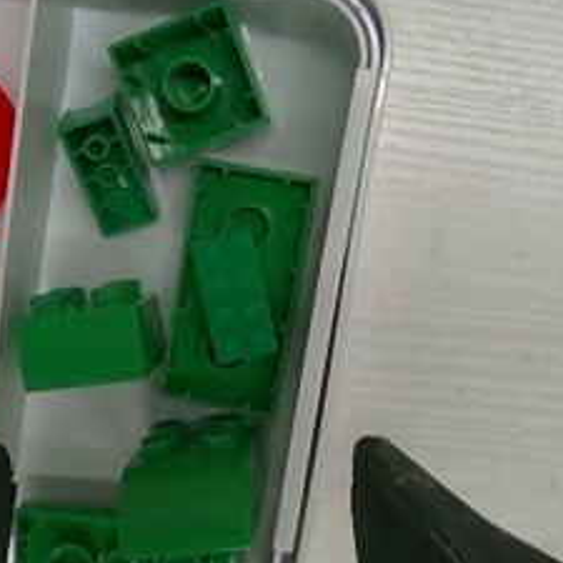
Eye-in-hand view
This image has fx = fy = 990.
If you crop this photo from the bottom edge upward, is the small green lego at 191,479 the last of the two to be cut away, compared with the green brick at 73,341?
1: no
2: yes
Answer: 1
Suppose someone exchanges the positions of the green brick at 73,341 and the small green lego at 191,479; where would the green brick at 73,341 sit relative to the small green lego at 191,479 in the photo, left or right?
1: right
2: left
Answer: 1
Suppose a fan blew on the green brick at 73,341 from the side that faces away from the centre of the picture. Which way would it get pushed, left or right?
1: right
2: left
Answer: 1
